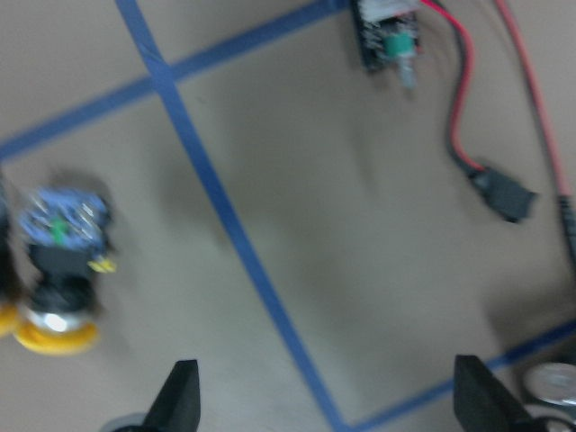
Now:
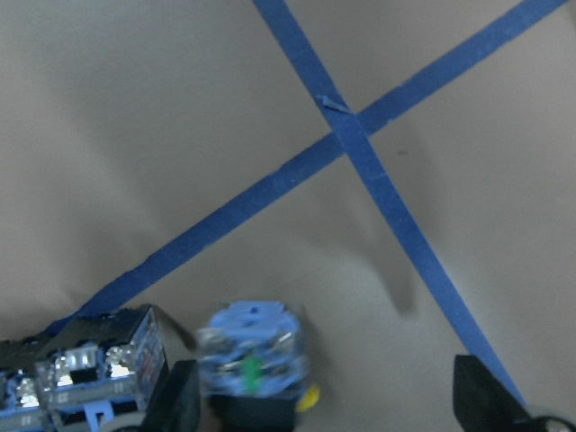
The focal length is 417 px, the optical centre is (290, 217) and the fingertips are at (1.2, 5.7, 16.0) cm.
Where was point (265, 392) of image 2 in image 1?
[70, 247]
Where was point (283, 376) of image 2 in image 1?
[84, 237]
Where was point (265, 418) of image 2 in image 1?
[68, 265]
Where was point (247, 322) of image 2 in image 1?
[63, 193]
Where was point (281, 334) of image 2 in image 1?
[86, 206]
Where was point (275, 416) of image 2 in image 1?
[74, 265]
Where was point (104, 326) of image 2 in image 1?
out of view
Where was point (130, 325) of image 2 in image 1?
out of view
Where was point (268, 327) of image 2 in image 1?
[78, 200]
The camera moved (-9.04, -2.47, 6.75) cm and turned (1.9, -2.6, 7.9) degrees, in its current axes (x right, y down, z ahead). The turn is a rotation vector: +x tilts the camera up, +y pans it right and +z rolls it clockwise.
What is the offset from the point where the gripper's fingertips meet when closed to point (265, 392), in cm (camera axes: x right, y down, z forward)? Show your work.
Same point in image 1: (70, 247)
Lens distortion: small
Corrected for the turn = (70, 247) rotated by (-1.9, 2.6, -7.9) degrees = (100, 288)
Disparity in x = 100 − 265 = -165 px
Pixels from centre = 100 − 290 = -190 px
Depth = (focal length × move right − pixels from centre × move ahead) / disparity = (417 × (-9.04) − (-190) × 6.75) / (-165) = (-3769.68 − (-1282.5)) / (-165) = -2487.18 / (-165) = 15.1 cm
Right of the camera = (x − centre x) × depth / focal length = (265 − 290) × 15.1 / 417 = -0.9 cm
Down from the camera = (y − centre y) × depth / focal length = (392 − 217) × 15.1 / 417 = 6.3 cm
Offset = (right, down, depth) − fingertips = (-0.9, 6.3, 15.1) − (1.2, 5.7, 16.0) = (-2.1, 0.6, -0.9) cm
If I closed now, would that point be between the fingertips? maybe
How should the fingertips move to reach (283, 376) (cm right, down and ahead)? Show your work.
Same point in image 1: (84, 237)
Lens distortion: small
Corrected for the turn = (84, 237) rotated by (-1.9, 2.6, -7.9) degrees = (112, 277)
Disparity in x = 112 − 283 = -171 px
Pixels from centre = 112 − 290 = -178 px
Depth = (focal length × move right − pixels from centre × move ahead) / disparity = (417 × (-9.04) − (-178) × 6.75) / (-171) = (-3769.68 − (-1201.5)) / (-171) = -2568.18 / (-171) = 15.0 cm
Right of the camera = (x − centre x) × depth / focal length = (283 − 290) × 15.0 / 417 = -0.3 cm
Down from the camera = (y − centre y) × depth / focal length = (376 − 217) × 15.0 / 417 = 5.7 cm
Offset = (right, down, depth) − fingertips = (-0.3, 5.7, 15.0) − (1.2, 5.7, 16.0) = (-1.5, 0.0, -1.0) cm
If I closed now, would that point be between the fingertips? yes
